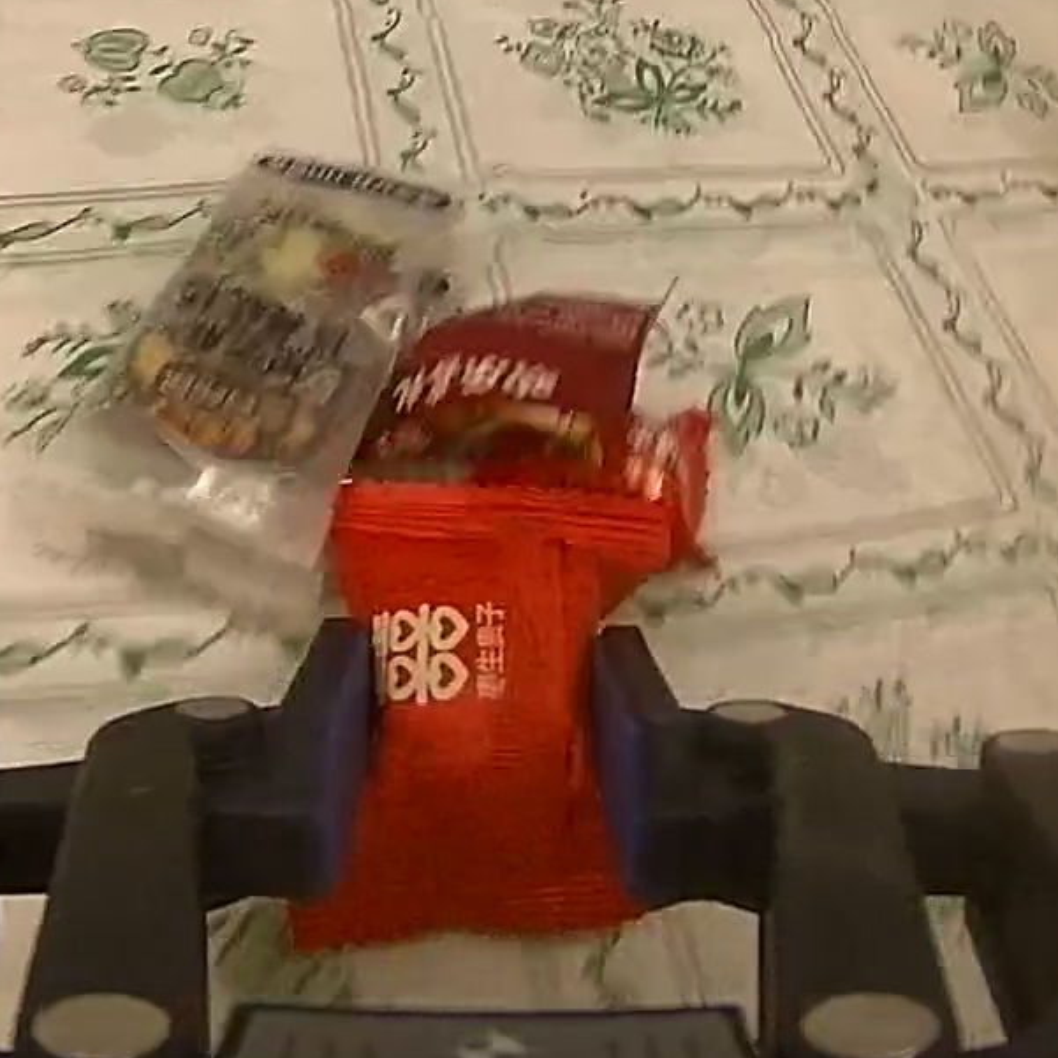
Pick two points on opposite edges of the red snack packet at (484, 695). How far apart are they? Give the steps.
Physical size ≈ 5.4 cm
Endpoints: (463, 931), (504, 486)
Apparent size = √((504 - 463)² + (931 - 486)²) = 447 px
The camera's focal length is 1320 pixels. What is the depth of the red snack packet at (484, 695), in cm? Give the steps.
Depth = focal length × physical size / apparent size = 1320 × 5.4 / 447 = 15.9 cm
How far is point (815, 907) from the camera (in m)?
0.073
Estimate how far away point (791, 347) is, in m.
0.237
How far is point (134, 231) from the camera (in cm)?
23.4
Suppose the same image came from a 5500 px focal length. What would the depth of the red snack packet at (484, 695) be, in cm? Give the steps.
Depth = focal length × physical size / apparent size = 5500 × 5.4 / 447 = 66.4 cm
